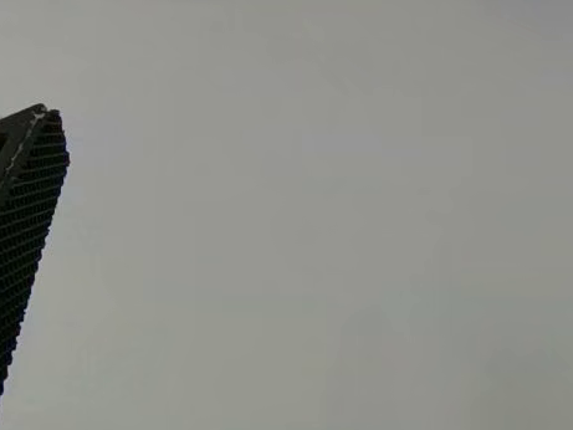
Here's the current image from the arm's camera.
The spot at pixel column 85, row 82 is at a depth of 15.2 inches.
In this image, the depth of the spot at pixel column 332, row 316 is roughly 10.8 inches.
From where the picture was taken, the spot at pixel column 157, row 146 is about 13.7 inches away.
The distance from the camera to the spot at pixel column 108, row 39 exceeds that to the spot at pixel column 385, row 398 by 6.6 inches.
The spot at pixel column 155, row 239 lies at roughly 12.0 inches from the camera.
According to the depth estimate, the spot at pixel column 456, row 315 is 10.7 inches from the camera.
